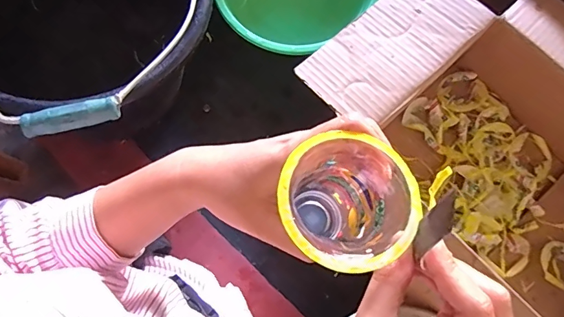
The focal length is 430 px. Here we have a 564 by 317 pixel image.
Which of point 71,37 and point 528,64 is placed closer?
point 71,37

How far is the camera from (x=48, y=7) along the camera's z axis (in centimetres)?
51.5

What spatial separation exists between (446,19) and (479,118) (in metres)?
0.161

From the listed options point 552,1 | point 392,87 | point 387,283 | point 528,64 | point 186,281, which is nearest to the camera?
point 387,283

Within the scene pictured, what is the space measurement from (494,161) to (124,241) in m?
0.507

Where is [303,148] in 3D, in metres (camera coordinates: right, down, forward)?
(0.011, -0.006, 0.239)

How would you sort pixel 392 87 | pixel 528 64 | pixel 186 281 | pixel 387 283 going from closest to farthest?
pixel 387 283, pixel 186 281, pixel 392 87, pixel 528 64

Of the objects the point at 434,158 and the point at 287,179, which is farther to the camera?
the point at 434,158

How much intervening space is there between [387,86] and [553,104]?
30.3cm

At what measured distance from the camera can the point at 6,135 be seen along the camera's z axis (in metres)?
1.202

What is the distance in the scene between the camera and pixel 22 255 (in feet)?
0.972

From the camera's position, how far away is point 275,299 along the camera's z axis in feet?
1.874

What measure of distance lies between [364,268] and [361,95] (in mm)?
321

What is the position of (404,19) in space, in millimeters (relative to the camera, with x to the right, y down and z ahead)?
(151, -175, 547)

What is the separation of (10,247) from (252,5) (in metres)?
0.453

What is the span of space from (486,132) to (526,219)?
0.405ft

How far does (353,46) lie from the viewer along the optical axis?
0.537 metres

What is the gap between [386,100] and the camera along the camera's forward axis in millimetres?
514

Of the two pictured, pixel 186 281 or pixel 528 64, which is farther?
pixel 528 64

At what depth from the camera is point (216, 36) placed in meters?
0.632

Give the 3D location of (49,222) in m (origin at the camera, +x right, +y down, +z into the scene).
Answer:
(-0.170, 0.046, 0.304)

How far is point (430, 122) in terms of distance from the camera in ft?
2.078

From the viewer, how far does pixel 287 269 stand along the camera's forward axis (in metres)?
0.586
